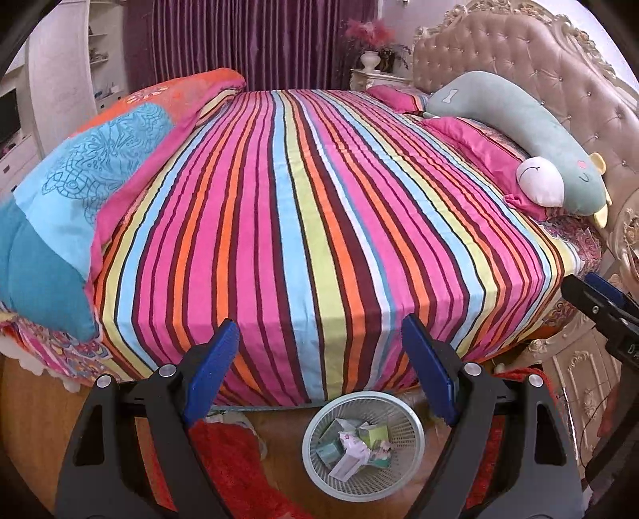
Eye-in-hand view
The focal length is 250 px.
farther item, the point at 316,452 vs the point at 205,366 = The point at 316,452.
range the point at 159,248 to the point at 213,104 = 29.6 inches.
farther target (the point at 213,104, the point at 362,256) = The point at 213,104.
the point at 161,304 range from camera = 11.2 inches.
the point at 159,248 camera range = 13.3 inches.
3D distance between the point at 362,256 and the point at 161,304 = 11.6 inches.
